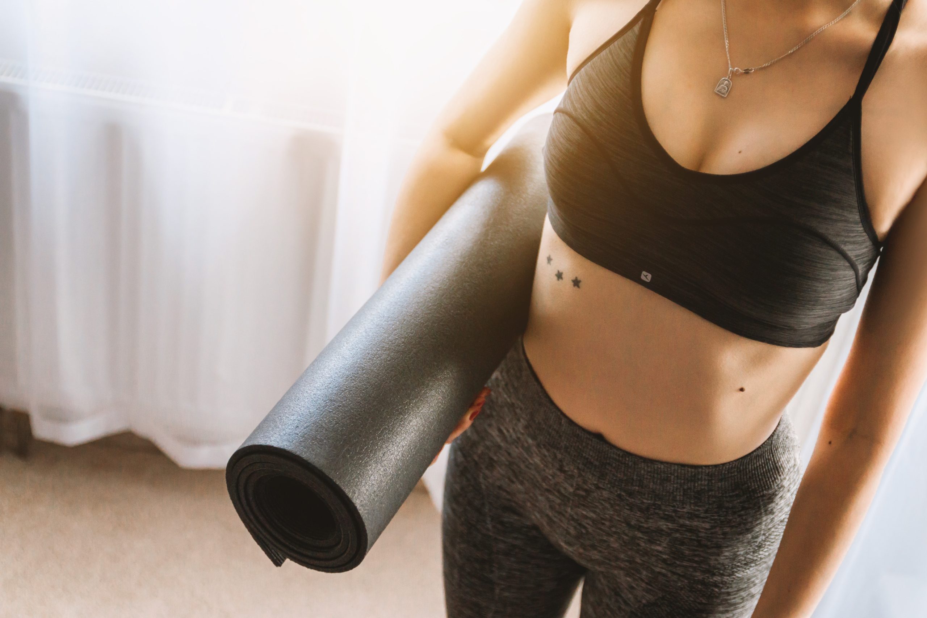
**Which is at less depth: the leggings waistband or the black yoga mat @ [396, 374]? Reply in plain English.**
The black yoga mat is closest.

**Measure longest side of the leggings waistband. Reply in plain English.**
Around 31.8 cm long.

